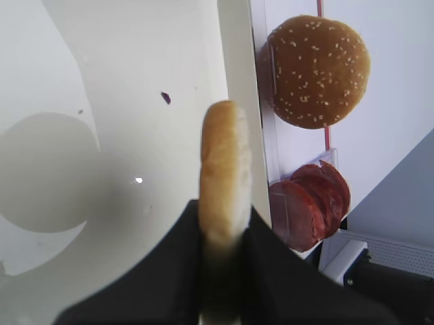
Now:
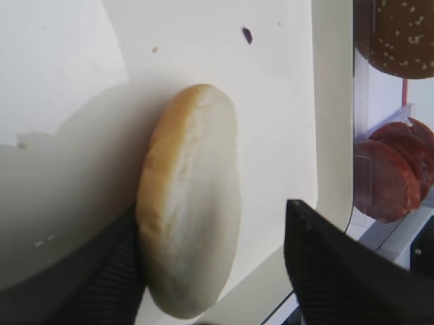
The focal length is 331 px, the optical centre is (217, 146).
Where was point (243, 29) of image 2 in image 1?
[162, 93]
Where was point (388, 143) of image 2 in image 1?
[302, 182]
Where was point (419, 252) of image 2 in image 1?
[351, 282]
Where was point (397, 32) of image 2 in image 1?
[292, 93]
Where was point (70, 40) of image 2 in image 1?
[7, 108]
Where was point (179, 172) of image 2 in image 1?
moved
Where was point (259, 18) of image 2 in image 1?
[176, 84]
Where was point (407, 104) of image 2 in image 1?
[330, 148]
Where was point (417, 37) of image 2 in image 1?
[305, 97]
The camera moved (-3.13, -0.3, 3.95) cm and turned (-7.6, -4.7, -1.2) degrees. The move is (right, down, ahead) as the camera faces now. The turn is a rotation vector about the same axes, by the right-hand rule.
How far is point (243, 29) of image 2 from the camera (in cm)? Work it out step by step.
Match in image 1: (162, 93)
Lens distortion: small
Without the rotation = (162, 93) rotated by (7.6, 4.7, 1.2) degrees = (190, 47)
Disparity in x = 190 - 243 = -53 px
Pixels from centre = 190 - 217 = -27 px
Depth = (focal length × move right - pixels from centre × move ahead) / disparity = (331 × (-3.13) - (-27) × 3.95) / (-53) = (-1036.03 - (-106.65)) / (-53) = -929.38 / (-53) = 17.5 cm
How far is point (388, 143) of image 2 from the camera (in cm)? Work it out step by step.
Match in image 1: (302, 182)
Lens distortion: small
Without the rotation = (302, 182) rotated by (7.6, 4.7, 1.2) degrees = (331, 140)
Disparity in x = 331 - 388 = -57 px
Pixels from centre = 331 - 217 = 114 px
Depth = (focal length × move right - pixels from centre × move ahead) / disparity = (331 × (-3.13) - 114 × 3.95) / (-57) = (-1036.03 - 450.3) / (-57) = -1486.33 / (-57) = 26.1 cm
